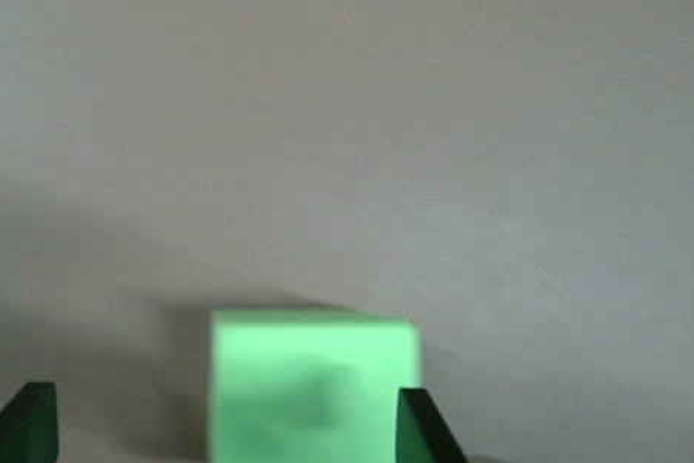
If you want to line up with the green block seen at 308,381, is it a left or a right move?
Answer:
right
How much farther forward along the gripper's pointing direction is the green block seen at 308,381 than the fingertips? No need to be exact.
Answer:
1 cm
